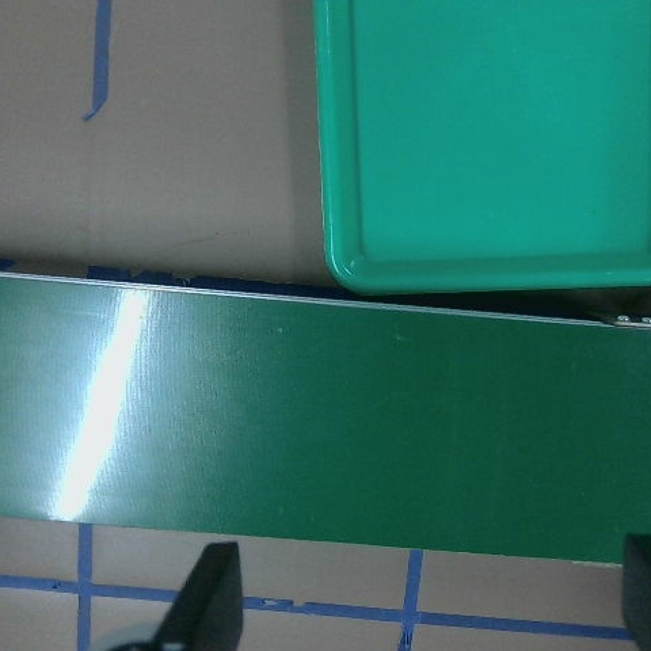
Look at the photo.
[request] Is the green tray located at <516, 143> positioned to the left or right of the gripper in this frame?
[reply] right
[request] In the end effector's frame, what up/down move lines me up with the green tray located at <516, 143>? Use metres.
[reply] up by 0.150 metres
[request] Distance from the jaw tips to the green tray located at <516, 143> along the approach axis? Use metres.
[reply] about 0.280 metres
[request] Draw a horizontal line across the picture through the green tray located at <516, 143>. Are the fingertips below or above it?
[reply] below
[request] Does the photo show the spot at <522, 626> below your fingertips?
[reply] yes
